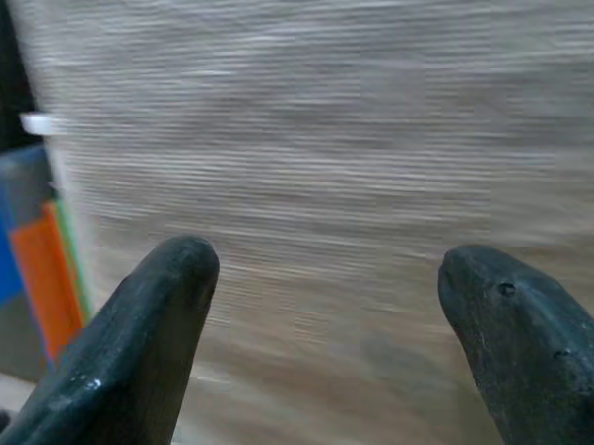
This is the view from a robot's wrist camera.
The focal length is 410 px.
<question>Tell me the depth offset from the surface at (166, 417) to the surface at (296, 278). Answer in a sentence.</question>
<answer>Measured from the camera, the surface at (296, 278) sits behind the surface at (166, 417) by 8.8 centimetres.</answer>
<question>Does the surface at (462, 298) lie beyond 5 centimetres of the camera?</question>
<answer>Yes</answer>
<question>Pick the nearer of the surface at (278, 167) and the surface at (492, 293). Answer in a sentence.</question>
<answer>In this photo, of the surface at (278, 167) and the surface at (492, 293), the one closer to the camera is the surface at (492, 293).</answer>
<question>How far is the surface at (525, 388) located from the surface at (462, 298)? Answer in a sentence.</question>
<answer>The surface at (525, 388) and the surface at (462, 298) are 2.3 centimetres apart.</answer>
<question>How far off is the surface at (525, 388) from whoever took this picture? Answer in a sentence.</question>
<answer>The distance from the camera to the surface at (525, 388) is 6.9 centimetres.</answer>
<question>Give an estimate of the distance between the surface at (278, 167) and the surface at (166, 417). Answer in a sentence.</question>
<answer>Taking depth into account, the surface at (278, 167) and the surface at (166, 417) are 9.1 centimetres apart.</answer>
